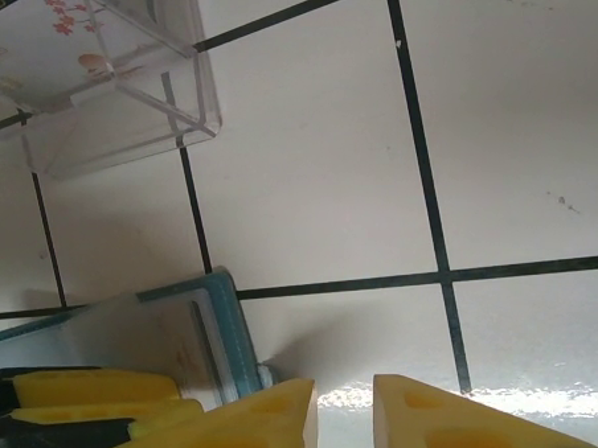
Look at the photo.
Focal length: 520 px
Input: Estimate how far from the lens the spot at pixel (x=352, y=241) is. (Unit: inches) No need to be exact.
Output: approx. 7 inches
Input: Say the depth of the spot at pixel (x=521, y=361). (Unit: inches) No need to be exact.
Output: approx. 6 inches
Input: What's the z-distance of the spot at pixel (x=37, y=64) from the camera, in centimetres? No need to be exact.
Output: approx. 21 centimetres
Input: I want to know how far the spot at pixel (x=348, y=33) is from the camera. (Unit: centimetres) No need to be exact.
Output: approx. 17 centimetres
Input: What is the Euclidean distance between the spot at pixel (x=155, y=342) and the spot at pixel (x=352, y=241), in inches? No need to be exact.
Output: approx. 4 inches
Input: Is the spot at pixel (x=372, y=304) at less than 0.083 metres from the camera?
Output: nope
